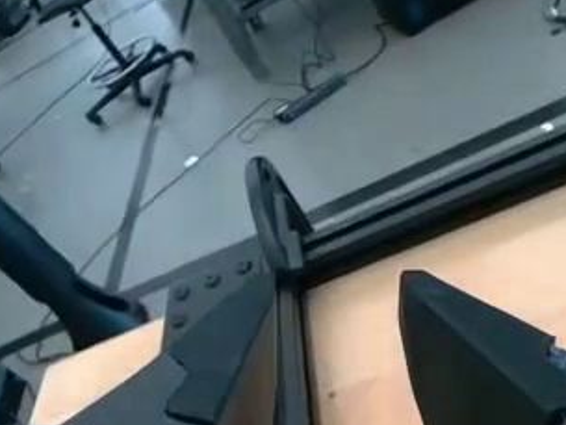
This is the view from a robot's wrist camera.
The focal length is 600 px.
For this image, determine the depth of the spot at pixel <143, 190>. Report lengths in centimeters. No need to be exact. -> About 241 centimeters.
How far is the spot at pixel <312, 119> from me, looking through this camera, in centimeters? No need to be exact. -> About 213 centimeters.
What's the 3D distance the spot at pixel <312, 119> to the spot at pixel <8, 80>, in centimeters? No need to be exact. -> About 302 centimeters.
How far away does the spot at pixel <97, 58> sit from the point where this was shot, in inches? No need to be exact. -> About 153 inches.
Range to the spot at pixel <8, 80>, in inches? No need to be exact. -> About 167 inches.
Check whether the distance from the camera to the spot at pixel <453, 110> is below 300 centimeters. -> Yes.
